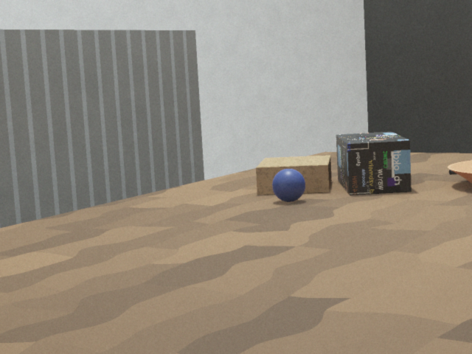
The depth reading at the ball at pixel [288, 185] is 100.7 cm.
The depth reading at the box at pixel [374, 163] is 104.7 cm.
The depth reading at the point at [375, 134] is 114.2 cm.
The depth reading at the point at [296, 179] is 101.0 cm.
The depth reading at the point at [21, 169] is 135.8 cm.
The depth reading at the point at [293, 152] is 417.9 cm.
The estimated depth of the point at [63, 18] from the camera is 350.9 cm.
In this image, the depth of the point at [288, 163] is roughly 111.1 cm.
